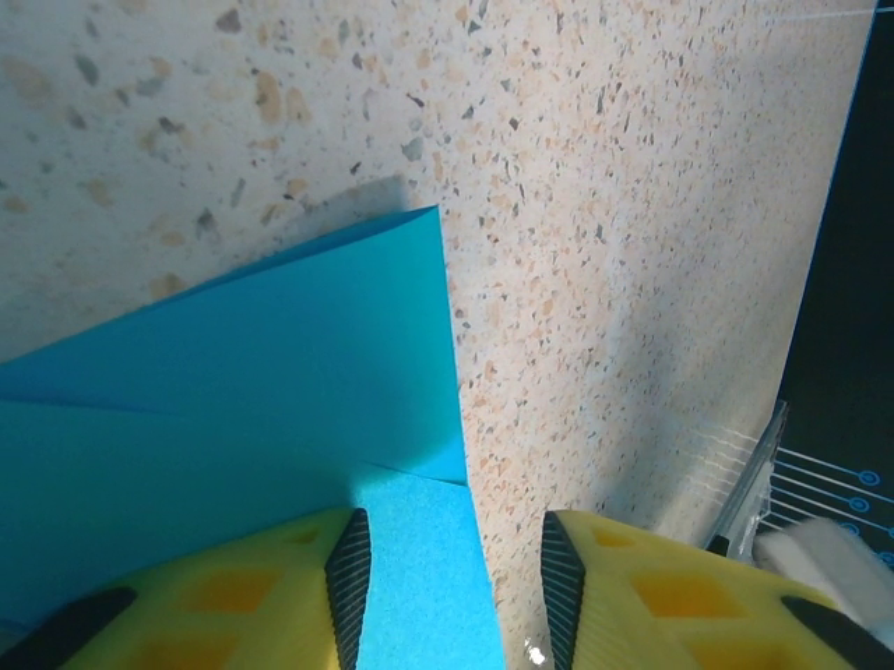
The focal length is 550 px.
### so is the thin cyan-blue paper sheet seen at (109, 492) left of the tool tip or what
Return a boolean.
True

